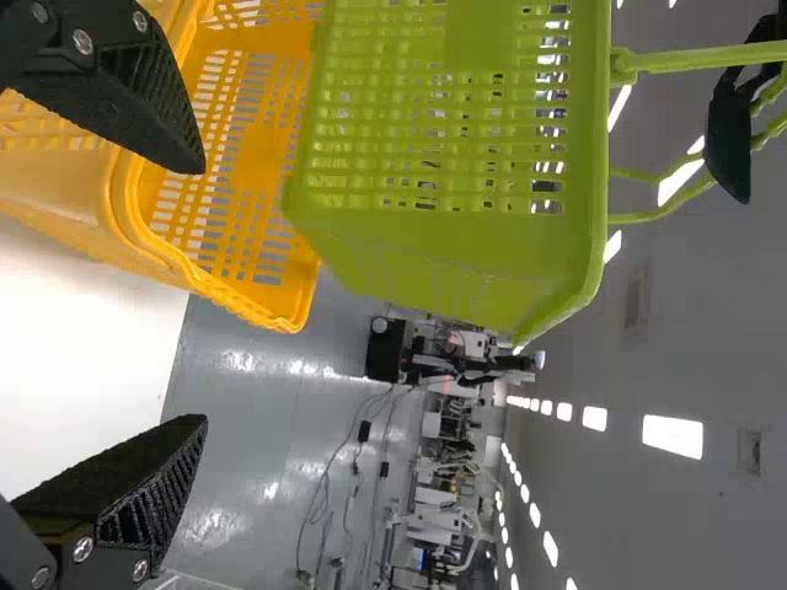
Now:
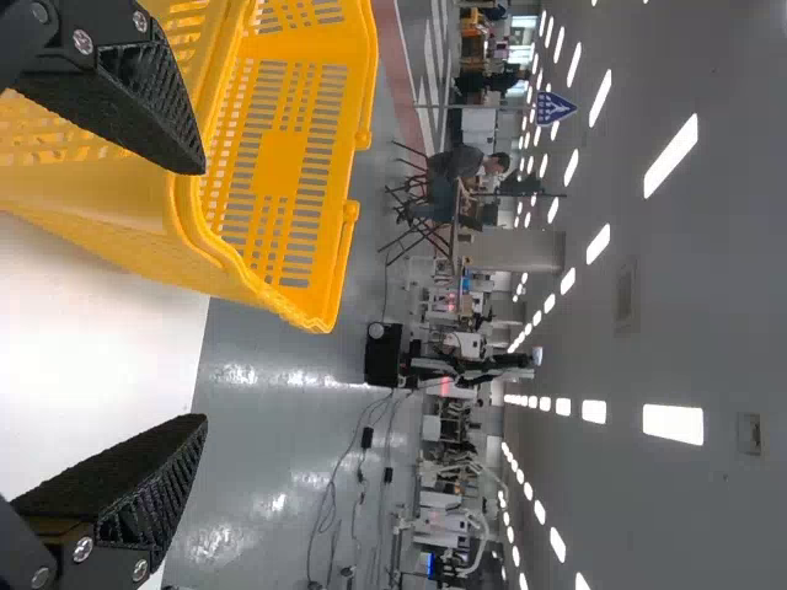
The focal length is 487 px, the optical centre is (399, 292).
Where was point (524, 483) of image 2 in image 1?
[521, 485]
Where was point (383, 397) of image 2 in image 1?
[382, 392]
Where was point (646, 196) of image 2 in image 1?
[659, 206]
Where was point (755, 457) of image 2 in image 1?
[754, 476]
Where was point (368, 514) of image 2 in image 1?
[361, 507]
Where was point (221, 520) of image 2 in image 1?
[212, 505]
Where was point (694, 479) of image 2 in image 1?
[690, 494]
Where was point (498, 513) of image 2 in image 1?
[493, 513]
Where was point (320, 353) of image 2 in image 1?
[320, 344]
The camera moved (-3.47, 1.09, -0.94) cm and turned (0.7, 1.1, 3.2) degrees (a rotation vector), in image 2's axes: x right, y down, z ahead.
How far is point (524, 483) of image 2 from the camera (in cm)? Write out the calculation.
In image 1: (521, 485)
Lens distortion: small
Corrected for the turn = (521, 485) rotated by (-0.7, -1.1, -3.2) degrees = (522, 484)
Shift in x = 522 - 524 = -2 px, too small to triangulate
Depth by eye ≈ 874.7 cm
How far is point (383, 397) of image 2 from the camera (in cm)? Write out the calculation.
In image 1: (382, 392)
Lens distortion: small
Corrected for the turn = (382, 392) rotated by (-0.7, -1.1, -3.2) degrees = (378, 399)
Shift in x = 378 - 383 = -5 px, too small to triangulate
Depth by eye ≈ 536.1 cm
